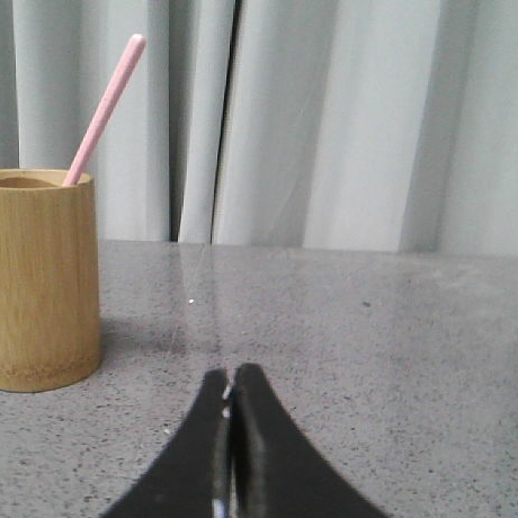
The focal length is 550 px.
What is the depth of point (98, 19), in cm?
65.0
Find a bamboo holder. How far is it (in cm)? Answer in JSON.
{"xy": [28, 228], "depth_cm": 31.4}
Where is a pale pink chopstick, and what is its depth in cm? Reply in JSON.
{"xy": [136, 44], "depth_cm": 29.2}
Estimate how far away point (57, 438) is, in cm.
30.4
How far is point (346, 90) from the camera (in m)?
0.67
